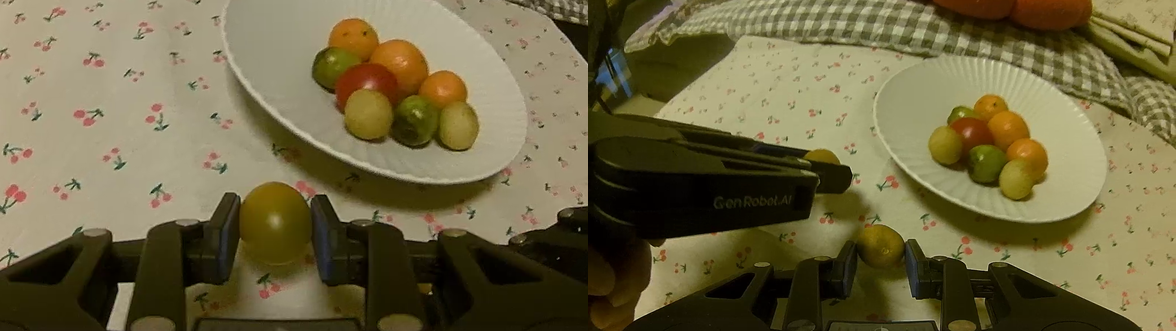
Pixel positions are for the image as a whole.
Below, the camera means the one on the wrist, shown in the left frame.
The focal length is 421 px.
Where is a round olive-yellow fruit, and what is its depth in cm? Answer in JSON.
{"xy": [275, 221], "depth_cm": 14.2}
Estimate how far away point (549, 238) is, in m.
0.134
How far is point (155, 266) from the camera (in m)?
0.083
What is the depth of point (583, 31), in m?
0.557
